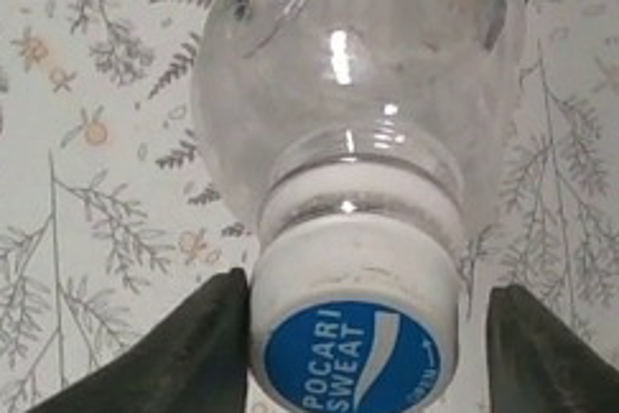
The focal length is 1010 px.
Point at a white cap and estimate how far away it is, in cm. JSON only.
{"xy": [355, 289], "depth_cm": 13.1}
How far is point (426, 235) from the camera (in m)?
0.142
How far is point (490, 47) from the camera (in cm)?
17.5
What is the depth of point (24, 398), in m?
0.354
